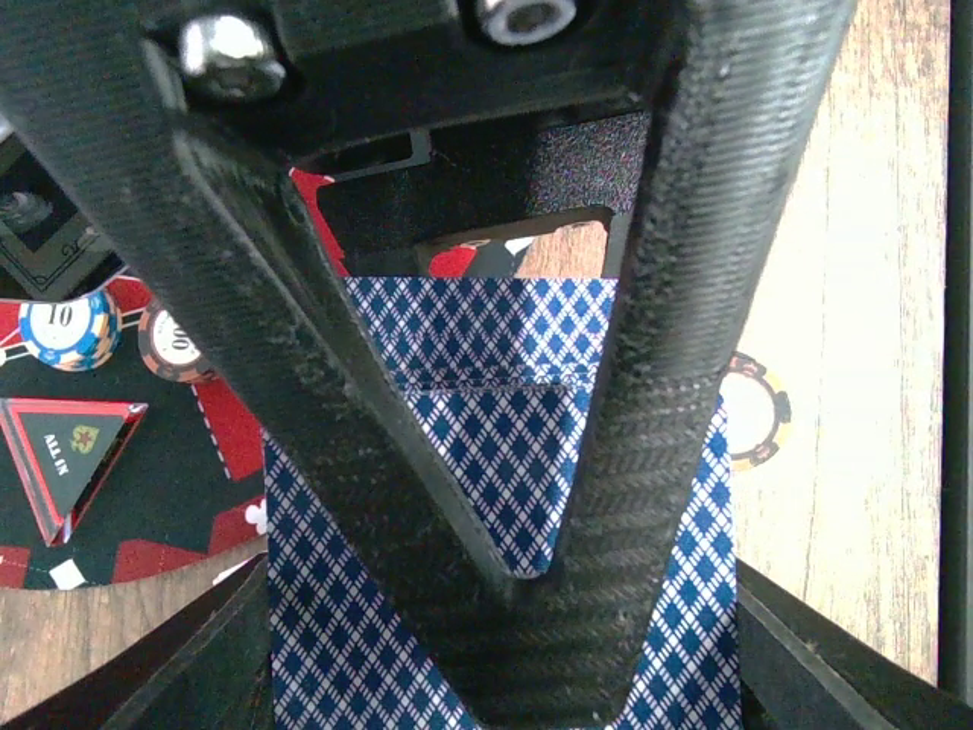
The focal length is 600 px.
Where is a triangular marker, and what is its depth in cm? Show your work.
Position in the image: (66, 444)
Opposite edges: (68, 539), (73, 400)
Size in pixels = √((73 − 68)² + (539 − 400)²) = 139 px
Physical size ≈ 6.0 cm
Depth = focal length × physical size / size in pixels = 600 × 6.0 / 139 = 25.9 cm
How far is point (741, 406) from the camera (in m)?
0.207
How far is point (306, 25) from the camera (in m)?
0.043
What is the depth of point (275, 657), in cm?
7.8
